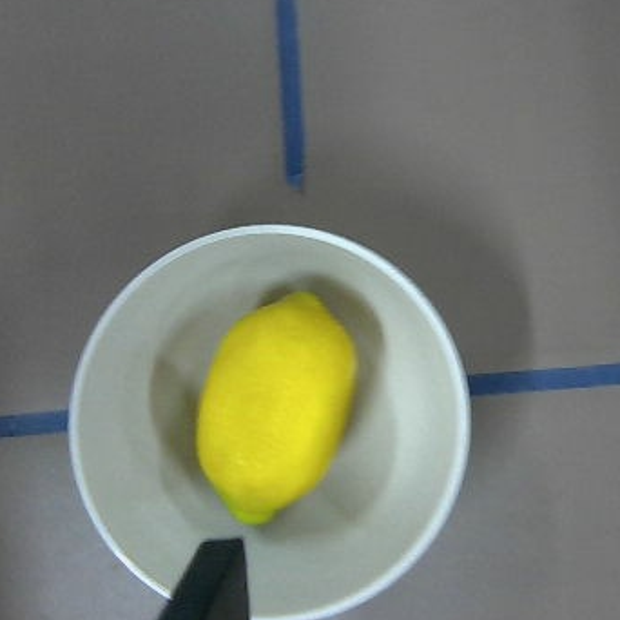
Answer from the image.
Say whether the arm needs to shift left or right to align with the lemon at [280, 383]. left
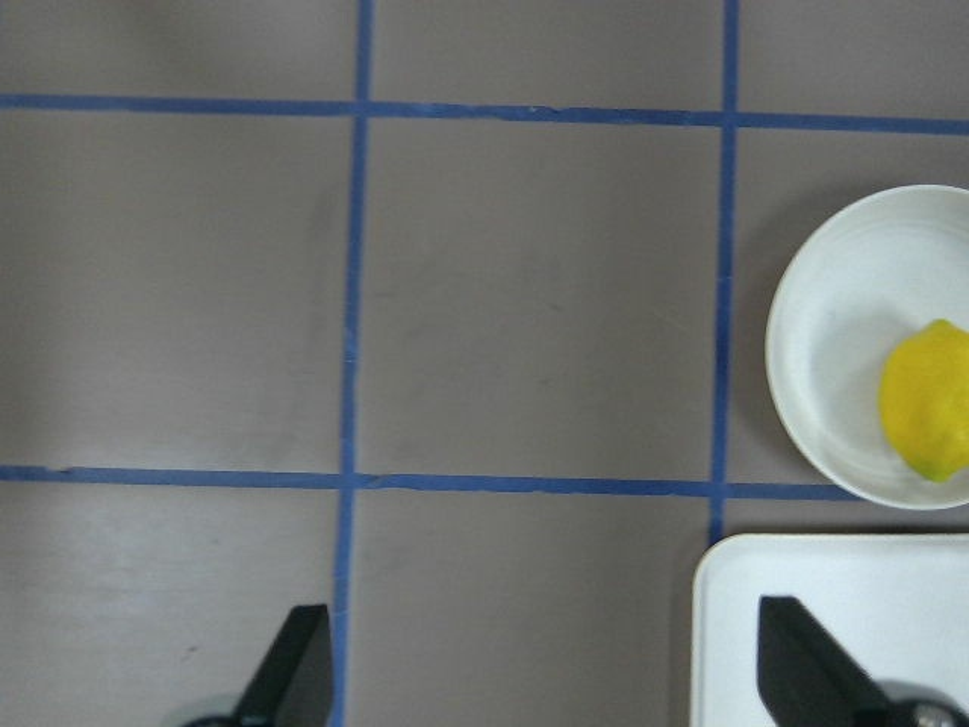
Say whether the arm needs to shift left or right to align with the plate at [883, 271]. right
